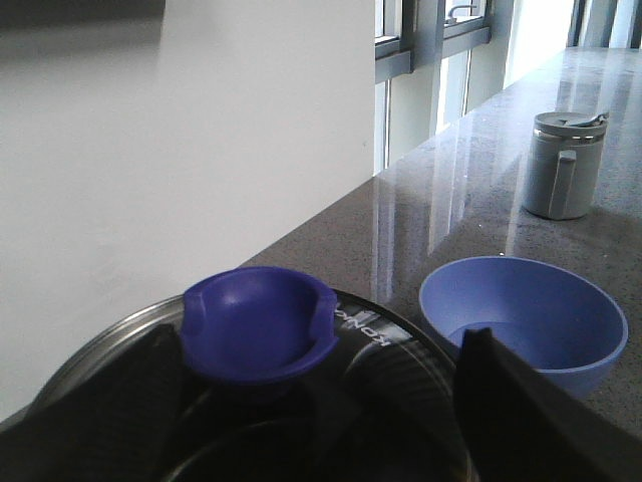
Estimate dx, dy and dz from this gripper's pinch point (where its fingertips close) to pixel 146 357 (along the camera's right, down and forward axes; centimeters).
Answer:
(-3.2, -0.8, -2.4)

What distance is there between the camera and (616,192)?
726 mm

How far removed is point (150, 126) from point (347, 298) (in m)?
0.27

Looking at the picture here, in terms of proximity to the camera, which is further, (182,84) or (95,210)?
(182,84)

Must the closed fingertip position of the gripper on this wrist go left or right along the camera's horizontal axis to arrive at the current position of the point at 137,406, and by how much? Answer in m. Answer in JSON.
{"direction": "left", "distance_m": 0.032}

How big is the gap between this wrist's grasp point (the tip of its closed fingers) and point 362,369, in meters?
0.08

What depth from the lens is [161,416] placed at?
0.10 meters

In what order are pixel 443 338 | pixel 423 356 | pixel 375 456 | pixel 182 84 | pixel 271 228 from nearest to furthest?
pixel 375 456, pixel 423 356, pixel 443 338, pixel 182 84, pixel 271 228

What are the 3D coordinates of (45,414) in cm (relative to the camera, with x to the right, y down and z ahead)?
(-4.1, 2.9, 7.5)

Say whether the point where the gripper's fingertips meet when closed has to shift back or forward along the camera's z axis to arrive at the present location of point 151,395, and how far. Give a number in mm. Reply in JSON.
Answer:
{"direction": "back", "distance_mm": 22}

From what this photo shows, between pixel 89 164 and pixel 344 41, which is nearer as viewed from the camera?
pixel 89 164

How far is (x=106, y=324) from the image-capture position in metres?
0.43

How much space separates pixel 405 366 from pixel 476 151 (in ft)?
2.57

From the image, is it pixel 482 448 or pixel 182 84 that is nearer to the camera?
pixel 482 448

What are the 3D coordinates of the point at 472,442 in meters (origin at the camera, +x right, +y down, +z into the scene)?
(0.032, 0.047, 0.105)

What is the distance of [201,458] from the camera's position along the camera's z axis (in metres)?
0.20

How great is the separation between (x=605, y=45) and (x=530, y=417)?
243.3 cm

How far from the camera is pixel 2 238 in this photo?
1.131ft

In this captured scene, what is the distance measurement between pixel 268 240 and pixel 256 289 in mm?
415

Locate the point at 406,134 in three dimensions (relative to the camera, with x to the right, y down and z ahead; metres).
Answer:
(0.287, -0.293, 1.675)

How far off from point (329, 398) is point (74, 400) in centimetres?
11.8

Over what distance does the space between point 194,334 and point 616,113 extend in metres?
1.21

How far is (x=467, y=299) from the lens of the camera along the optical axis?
44.9cm

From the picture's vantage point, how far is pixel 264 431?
0.18m

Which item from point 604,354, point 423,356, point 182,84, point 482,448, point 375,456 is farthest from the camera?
point 182,84

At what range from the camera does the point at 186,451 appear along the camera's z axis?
7.92 inches

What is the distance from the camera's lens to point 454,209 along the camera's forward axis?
697 mm
